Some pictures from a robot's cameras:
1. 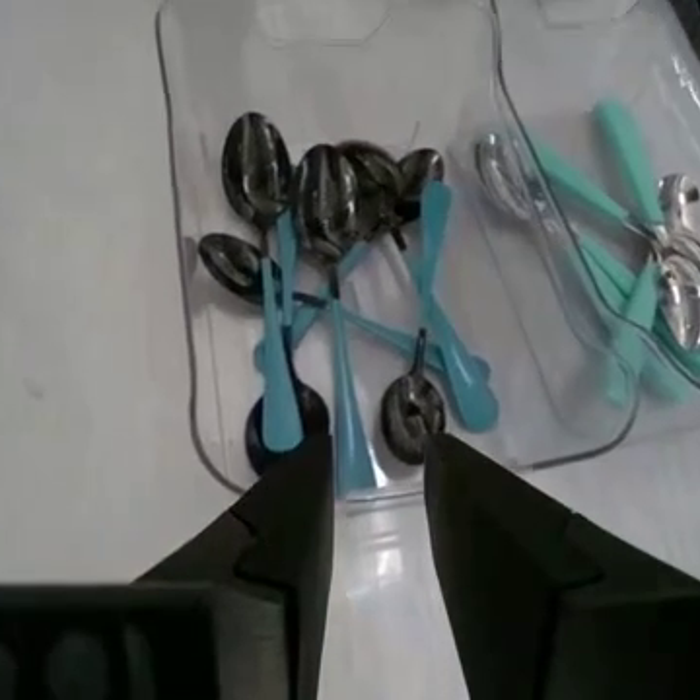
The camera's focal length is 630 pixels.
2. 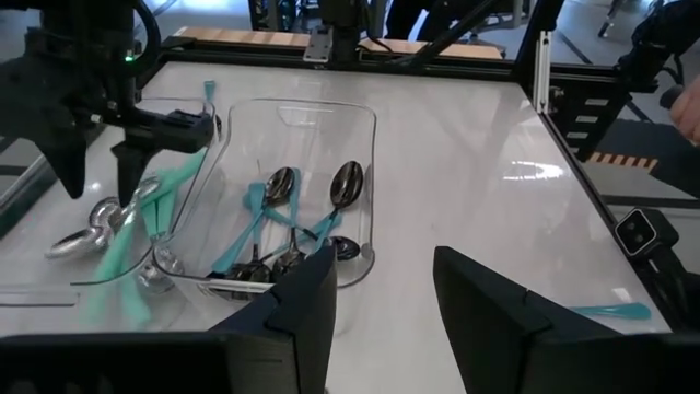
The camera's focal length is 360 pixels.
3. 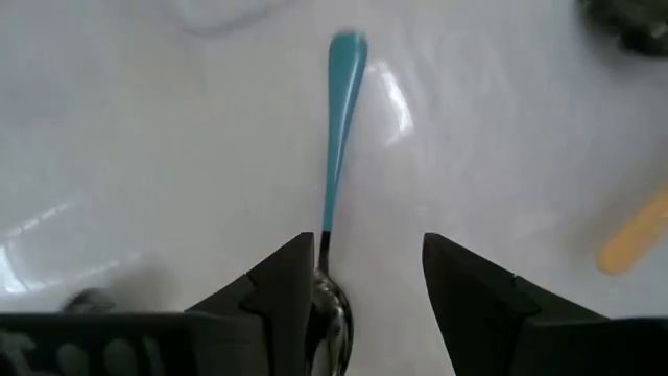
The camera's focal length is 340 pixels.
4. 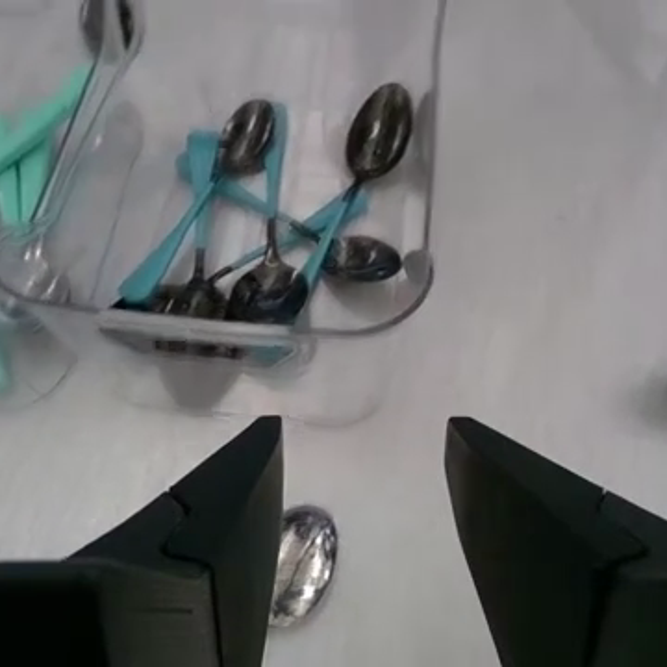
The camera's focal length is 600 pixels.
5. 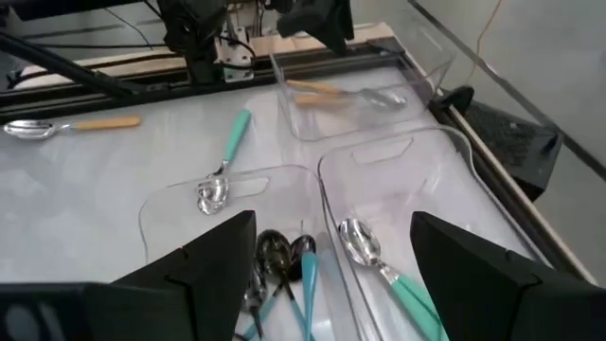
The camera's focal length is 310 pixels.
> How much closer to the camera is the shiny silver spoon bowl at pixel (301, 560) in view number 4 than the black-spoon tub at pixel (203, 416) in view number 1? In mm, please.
75 mm.
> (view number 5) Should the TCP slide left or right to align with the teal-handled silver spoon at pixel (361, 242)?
Right.
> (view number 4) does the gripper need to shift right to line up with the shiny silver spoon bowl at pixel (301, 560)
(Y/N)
N.
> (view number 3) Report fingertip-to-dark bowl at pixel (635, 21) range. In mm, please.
Around 193 mm.
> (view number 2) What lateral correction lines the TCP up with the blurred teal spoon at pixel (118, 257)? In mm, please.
Left: 252 mm.
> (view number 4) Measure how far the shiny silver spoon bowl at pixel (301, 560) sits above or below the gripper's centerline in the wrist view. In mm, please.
Down: 121 mm.
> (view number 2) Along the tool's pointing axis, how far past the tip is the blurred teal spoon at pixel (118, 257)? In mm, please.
Around 220 mm.
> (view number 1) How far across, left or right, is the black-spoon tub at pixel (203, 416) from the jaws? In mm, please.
Left: 73 mm.
